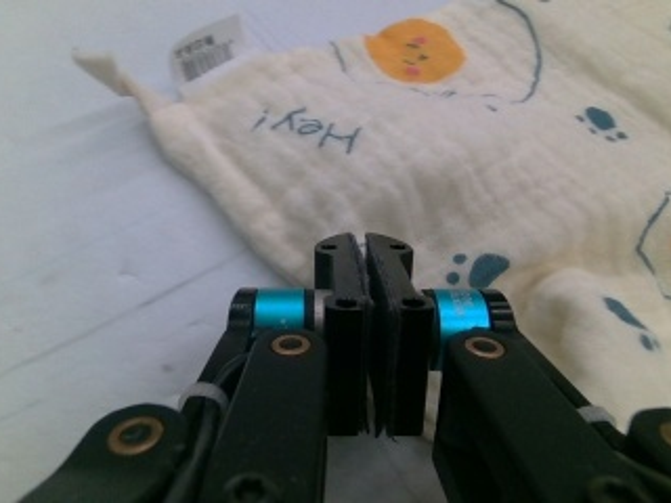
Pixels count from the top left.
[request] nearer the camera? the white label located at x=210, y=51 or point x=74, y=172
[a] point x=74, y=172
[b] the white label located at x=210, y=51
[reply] a
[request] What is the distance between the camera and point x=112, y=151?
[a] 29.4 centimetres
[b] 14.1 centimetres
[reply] b
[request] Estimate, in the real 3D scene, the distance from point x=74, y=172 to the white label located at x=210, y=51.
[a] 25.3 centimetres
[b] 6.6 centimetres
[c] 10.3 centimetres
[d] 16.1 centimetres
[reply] b
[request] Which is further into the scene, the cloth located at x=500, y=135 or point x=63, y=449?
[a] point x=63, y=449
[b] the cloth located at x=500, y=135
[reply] b
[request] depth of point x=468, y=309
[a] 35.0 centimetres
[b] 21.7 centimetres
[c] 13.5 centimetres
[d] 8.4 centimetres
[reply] d
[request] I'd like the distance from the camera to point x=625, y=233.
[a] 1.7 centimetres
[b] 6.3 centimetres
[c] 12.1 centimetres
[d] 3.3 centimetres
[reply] c
